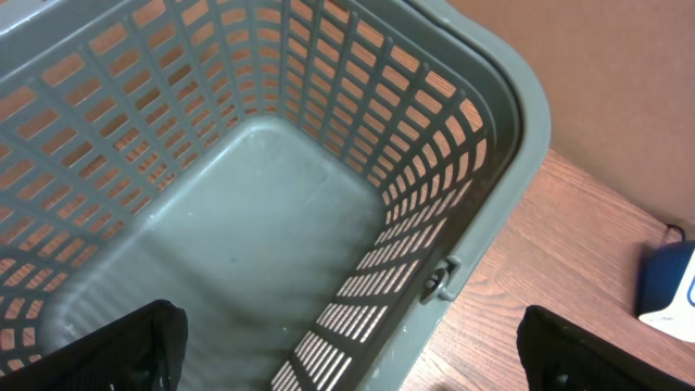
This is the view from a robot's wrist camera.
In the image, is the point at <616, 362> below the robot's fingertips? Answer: Yes.
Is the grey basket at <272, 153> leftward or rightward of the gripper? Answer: Left.
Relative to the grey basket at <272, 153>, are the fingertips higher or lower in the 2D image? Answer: Lower.
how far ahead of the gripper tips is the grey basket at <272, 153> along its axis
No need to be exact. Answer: 37 cm.
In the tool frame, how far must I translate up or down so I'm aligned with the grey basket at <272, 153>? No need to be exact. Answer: Down 8 cm.
